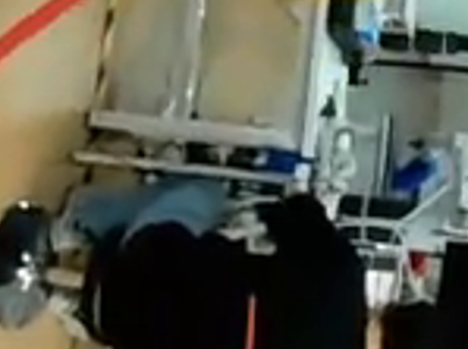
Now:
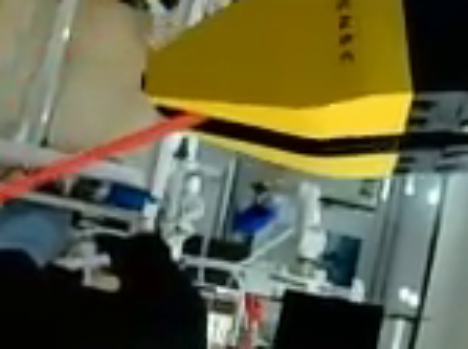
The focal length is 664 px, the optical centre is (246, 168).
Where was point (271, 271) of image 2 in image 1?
[433, 226]
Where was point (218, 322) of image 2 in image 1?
[379, 279]
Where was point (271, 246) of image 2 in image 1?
[432, 201]
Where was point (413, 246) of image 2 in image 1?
out of view
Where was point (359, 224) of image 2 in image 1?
out of view
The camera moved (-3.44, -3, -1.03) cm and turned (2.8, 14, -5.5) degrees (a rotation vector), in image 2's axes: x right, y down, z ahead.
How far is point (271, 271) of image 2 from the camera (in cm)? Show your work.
Same point in image 1: (433, 226)
Lens distortion: too large to triangulate
Depth ≈ 307.4 cm
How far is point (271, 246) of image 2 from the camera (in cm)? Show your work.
Same point in image 1: (432, 201)
Lens distortion: too large to triangulate
Depth ≈ 316.0 cm
